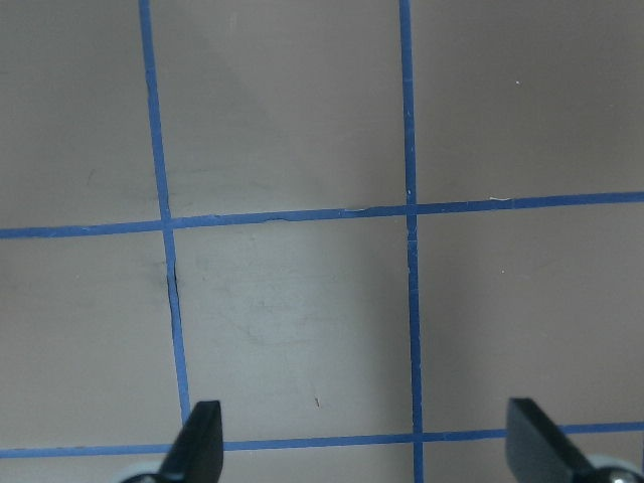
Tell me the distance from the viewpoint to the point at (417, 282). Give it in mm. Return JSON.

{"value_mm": 462}

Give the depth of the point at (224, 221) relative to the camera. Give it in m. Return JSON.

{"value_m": 0.456}

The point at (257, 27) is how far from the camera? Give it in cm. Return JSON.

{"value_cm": 43.1}

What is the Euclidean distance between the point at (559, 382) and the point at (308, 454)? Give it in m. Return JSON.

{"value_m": 0.270}

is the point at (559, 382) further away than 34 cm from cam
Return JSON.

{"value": true}

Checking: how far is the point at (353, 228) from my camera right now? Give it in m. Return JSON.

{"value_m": 0.456}

